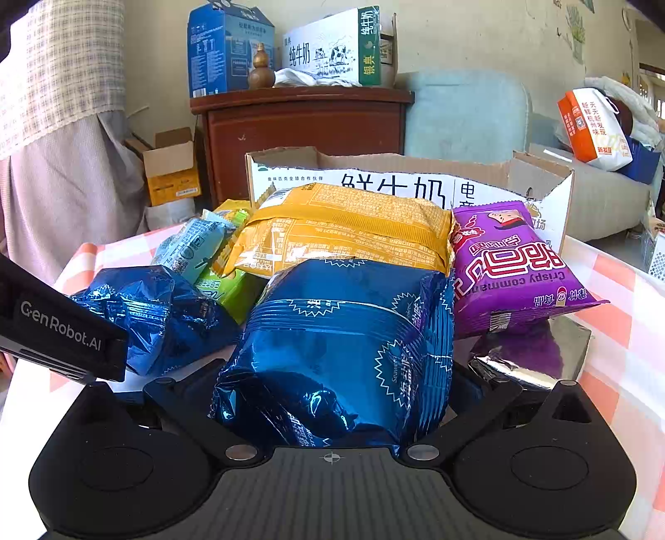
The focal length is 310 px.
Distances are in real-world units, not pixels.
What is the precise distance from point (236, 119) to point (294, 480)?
1.981 feet

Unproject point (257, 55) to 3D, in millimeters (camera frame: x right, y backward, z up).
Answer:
(-151, -477, 461)

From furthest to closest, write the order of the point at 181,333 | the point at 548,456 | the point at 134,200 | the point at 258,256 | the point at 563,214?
the point at 134,200
the point at 563,214
the point at 258,256
the point at 181,333
the point at 548,456

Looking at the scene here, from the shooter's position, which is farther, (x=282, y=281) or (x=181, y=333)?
(x=181, y=333)

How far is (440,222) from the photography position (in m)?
0.157

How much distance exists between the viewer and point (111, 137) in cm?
46.9

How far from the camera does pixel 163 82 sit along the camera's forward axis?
0.680 metres

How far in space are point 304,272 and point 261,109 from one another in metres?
0.545

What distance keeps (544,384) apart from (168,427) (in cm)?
14.4

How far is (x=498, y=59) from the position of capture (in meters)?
0.995

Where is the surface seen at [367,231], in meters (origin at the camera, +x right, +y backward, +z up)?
(0.016, -0.144, 0.026)

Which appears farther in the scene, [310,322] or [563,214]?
[563,214]

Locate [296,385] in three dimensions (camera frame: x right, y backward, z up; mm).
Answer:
(-9, -73, -24)

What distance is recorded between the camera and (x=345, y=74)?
1.879ft

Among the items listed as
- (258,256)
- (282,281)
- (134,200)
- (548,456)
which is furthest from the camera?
(134,200)

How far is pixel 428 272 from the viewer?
0.114 meters

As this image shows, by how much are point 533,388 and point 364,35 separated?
681mm

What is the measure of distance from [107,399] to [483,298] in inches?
5.52

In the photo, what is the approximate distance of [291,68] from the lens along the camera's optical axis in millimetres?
704

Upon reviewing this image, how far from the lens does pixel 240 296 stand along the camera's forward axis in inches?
6.92

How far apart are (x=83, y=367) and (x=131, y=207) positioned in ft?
2.206

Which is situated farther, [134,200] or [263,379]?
[134,200]

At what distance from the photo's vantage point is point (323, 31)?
555 millimetres
